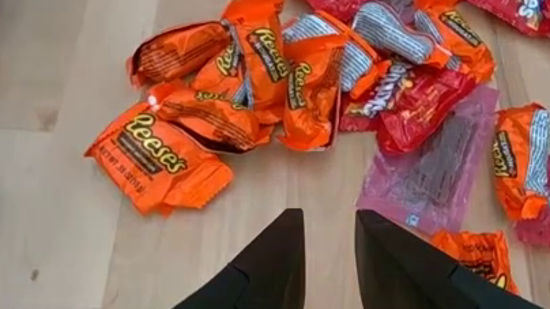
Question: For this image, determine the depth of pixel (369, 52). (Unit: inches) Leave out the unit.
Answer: 10.7

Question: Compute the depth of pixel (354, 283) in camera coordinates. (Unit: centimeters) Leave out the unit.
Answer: 24.0

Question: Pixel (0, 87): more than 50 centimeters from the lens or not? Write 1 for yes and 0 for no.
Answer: 0

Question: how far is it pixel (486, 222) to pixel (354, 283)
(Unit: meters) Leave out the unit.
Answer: 0.089

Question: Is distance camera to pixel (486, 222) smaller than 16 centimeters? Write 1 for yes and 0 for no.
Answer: 0

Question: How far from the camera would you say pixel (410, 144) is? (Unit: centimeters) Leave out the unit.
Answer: 25.7

